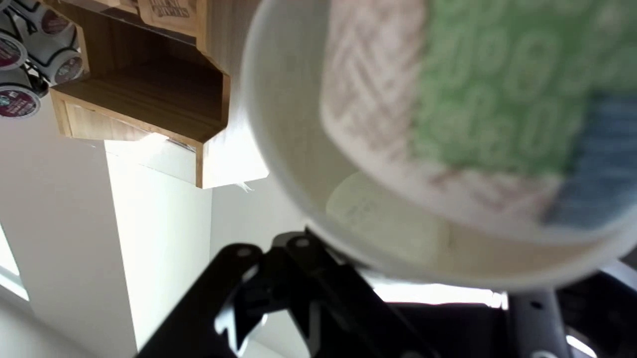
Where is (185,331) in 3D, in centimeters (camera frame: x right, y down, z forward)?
(-3.1, 3.4, 8.3)

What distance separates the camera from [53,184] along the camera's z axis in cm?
110.5

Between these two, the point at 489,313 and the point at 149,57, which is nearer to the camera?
the point at 489,313

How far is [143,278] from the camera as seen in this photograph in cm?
129.6

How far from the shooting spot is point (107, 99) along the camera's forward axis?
0.368m

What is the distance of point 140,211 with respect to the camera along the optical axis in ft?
3.796

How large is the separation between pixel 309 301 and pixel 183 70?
43.7 centimetres

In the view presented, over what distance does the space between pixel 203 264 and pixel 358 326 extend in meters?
1.708

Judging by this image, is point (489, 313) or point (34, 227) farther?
point (34, 227)

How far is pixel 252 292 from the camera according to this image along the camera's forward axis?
0.112m

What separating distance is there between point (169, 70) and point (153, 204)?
85.2cm

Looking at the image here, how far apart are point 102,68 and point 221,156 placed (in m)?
0.174

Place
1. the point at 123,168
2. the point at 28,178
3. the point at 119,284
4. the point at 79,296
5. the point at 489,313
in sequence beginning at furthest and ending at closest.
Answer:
the point at 79,296 → the point at 119,284 → the point at 28,178 → the point at 123,168 → the point at 489,313

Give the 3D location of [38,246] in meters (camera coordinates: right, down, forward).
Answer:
(-1.028, 0.241, 1.328)

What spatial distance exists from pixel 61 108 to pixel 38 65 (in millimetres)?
100

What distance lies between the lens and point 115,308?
4.388ft

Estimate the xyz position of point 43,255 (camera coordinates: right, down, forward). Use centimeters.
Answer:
(-102.8, 27.6, 134.9)

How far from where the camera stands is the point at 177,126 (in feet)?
1.155

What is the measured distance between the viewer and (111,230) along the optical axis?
1.113 m

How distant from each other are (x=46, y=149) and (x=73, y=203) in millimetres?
177

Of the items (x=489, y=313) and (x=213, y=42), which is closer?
(x=489, y=313)

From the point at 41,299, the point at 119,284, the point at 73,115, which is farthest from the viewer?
the point at 41,299

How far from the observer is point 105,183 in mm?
1015
